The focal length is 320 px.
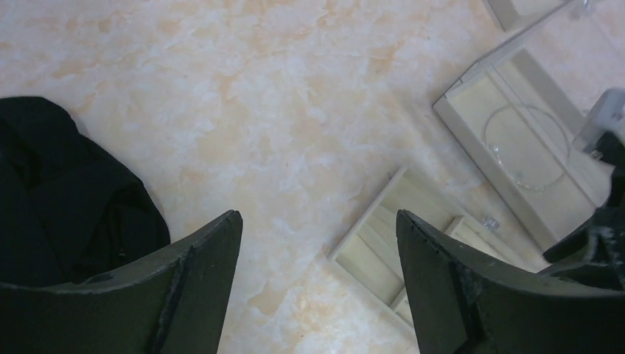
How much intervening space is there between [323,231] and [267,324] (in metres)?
0.110

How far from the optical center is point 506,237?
14.29 inches

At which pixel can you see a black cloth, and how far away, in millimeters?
(66, 199), 274 millimeters

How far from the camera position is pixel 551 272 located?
0.823 feet

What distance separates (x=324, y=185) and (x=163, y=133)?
189mm

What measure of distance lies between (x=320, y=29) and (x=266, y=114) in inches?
5.24

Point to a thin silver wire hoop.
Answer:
(528, 147)

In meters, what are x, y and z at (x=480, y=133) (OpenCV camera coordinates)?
(0.198, -0.054, 0.387)

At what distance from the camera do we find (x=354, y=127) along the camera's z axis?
376 mm

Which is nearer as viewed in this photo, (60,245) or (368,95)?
(60,245)

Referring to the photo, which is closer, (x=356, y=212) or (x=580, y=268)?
(x=580, y=268)

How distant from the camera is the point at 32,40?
36.6 cm

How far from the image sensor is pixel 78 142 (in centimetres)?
31.9

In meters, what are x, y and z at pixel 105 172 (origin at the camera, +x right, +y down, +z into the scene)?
(-0.196, -0.004, 0.291)

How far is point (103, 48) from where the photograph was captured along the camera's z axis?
14.61 inches

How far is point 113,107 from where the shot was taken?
0.357 metres

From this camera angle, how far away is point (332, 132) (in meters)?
0.373

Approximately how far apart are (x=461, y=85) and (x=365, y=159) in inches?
6.16

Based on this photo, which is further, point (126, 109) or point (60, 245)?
point (126, 109)
